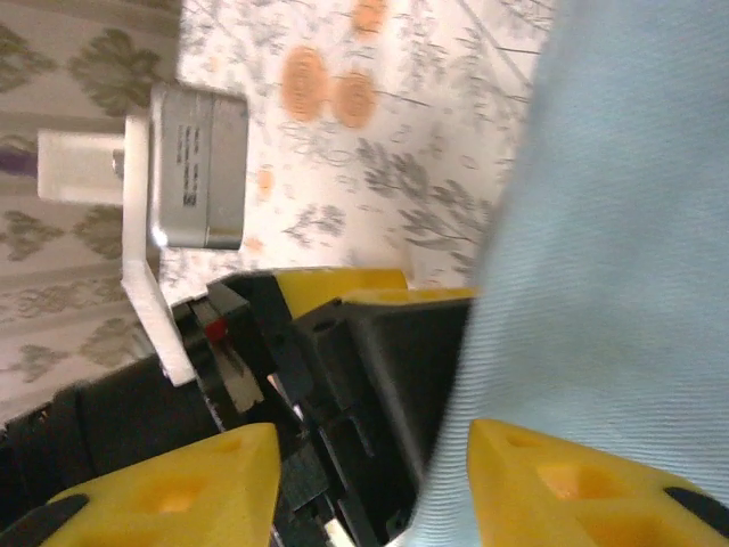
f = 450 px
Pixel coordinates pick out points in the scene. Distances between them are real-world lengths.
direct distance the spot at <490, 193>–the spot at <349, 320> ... 10 cm
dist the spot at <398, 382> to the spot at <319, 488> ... 3 cm
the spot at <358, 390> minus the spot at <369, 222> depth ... -12 cm
